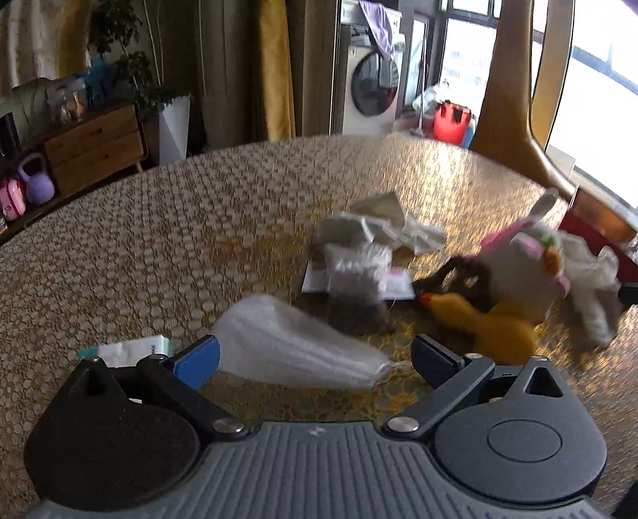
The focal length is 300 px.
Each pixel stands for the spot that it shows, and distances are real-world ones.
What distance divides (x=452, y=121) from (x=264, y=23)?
1.591 m

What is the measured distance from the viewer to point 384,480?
0.129 ft

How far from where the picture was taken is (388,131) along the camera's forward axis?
195.5 cm

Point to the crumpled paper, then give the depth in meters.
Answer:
[383, 223], 0.280 meters

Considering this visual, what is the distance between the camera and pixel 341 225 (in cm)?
28.9

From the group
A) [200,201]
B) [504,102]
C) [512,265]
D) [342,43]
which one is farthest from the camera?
[342,43]

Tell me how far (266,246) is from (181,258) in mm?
90

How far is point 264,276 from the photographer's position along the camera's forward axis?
0.270m

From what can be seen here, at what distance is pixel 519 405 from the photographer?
2.02 inches

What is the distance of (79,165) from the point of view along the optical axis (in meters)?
1.008

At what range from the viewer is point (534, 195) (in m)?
0.440

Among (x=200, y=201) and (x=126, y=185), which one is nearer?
(x=200, y=201)

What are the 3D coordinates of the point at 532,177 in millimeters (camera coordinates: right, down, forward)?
(603, -245, 642)

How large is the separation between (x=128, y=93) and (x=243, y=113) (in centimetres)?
65.4

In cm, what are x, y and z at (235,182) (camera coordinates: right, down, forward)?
(-11.3, -11.6, 39.7)

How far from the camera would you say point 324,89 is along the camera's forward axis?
135.0 cm

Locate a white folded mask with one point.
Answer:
[295, 343]

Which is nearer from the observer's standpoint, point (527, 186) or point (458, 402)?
point (458, 402)

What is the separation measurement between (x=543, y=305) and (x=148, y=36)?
1.761 meters
